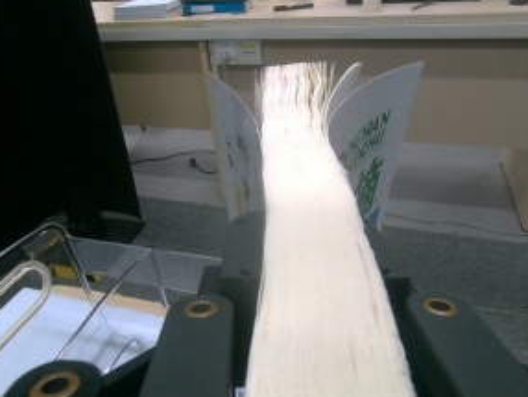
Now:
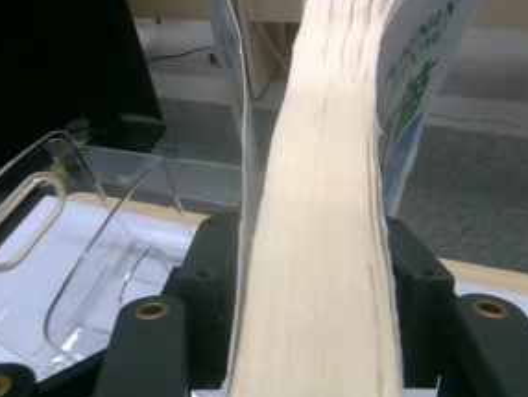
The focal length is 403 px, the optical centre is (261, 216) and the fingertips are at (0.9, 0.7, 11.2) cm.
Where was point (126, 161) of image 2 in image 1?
[114, 253]
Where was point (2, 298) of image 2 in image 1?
out of view
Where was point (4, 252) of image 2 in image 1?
out of view
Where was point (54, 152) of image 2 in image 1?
[46, 242]
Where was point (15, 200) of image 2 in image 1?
[2, 289]
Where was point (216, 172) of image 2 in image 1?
[201, 264]
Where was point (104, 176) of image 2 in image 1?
[91, 267]
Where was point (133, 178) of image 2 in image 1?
[122, 269]
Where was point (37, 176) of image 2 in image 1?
[28, 265]
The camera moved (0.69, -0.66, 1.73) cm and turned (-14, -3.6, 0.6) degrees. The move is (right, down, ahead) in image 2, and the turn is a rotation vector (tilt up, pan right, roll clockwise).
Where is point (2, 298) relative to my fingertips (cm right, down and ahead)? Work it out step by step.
In image 1: out of view, so can't triangulate
Depth ≈ 28.7 cm
Right of the camera ≈ -18.6 cm
Down from the camera ≈ 5.9 cm
Offset = (right, down, depth) − fingertips = (-18.6, 5.9, 28.7) − (0.9, 0.7, 11.2) = (-19.5, 5.2, 17.5) cm
If I closed now, would that point be between the fingertips? no
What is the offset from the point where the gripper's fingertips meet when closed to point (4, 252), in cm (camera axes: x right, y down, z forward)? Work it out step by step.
In image 1: out of view, so can't triangulate
Depth ≈ 28.5 cm
Right of the camera ≈ -18.4 cm
Down from the camera ≈ 2.5 cm
Offset = (right, down, depth) − fingertips = (-18.4, 2.5, 28.5) − (0.9, 0.7, 11.2) = (-19.3, 1.8, 17.3) cm
If I closed now, would that point be between the fingertips? no
